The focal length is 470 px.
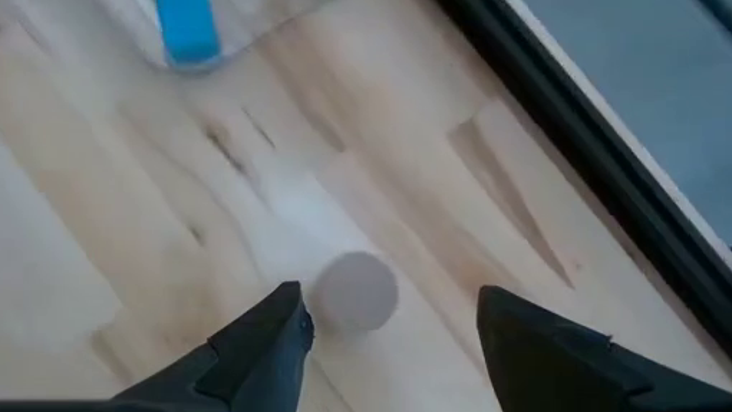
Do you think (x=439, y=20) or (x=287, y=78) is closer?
(x=287, y=78)

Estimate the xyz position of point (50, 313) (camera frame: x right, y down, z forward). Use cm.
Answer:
(-14.1, 4.8, 20.2)

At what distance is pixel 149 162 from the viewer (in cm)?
22.5

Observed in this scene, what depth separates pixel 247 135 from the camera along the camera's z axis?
0.24 metres

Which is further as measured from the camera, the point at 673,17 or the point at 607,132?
the point at 673,17

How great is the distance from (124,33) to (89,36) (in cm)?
1.7

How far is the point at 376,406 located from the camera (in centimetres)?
21.7

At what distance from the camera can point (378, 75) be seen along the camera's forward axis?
25.7 cm

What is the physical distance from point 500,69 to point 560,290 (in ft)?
0.41

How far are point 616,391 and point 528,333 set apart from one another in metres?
0.02

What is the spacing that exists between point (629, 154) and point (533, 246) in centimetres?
7.0

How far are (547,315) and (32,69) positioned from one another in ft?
0.84

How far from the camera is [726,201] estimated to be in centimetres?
103.0

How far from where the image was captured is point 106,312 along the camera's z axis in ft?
0.68

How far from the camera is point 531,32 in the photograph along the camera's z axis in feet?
0.85

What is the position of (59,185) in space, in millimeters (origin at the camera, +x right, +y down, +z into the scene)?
(-145, -10, 215)

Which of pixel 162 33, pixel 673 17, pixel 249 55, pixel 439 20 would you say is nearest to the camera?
pixel 162 33

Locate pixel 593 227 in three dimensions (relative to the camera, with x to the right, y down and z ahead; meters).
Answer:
(0.125, 0.012, 0.258)

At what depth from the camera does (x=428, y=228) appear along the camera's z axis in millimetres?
242

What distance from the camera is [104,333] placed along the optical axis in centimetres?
20.4

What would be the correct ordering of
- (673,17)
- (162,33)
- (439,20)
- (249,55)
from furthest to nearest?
1. (673,17)
2. (439,20)
3. (249,55)
4. (162,33)

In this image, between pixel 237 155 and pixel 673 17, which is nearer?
pixel 237 155

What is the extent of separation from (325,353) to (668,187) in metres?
0.20
